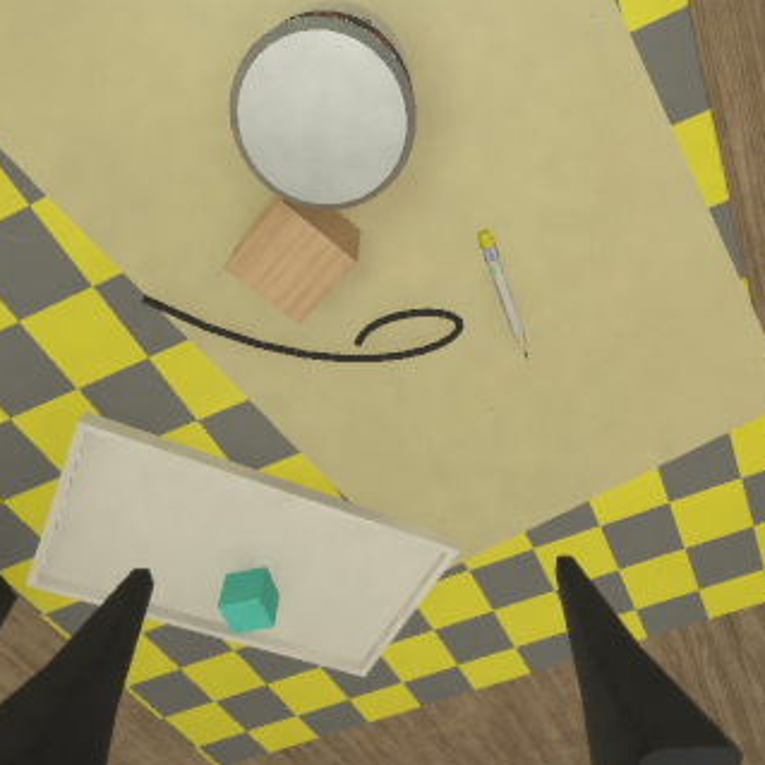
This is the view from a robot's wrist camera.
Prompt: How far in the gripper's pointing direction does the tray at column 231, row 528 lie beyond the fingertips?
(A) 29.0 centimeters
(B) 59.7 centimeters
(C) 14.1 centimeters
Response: A

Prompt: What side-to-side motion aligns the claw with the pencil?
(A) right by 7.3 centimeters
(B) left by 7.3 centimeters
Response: A

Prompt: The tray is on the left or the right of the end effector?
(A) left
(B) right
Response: A

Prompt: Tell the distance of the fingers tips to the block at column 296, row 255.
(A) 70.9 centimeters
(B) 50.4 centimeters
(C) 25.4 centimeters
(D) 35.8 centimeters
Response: C

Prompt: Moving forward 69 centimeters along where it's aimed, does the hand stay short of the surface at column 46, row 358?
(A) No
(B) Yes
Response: A

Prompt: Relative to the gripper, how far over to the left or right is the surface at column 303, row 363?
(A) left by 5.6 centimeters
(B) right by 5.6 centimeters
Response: A

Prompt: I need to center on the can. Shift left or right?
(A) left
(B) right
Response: A

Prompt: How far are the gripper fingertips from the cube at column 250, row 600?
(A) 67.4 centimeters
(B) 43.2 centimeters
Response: B

